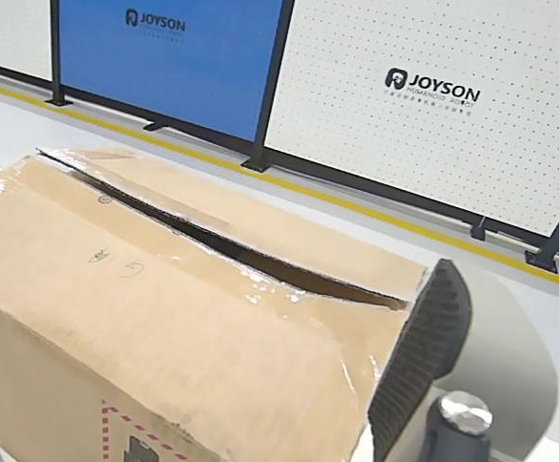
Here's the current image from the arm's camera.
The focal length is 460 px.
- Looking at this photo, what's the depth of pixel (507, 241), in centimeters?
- about 238.2 centimeters
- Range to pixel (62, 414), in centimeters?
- about 24.8 centimeters
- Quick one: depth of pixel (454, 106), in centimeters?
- about 223.0 centimeters
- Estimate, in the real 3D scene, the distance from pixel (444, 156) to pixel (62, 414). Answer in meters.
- about 2.306 meters
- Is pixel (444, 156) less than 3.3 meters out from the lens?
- yes
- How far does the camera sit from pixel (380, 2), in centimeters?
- about 215.7 centimeters
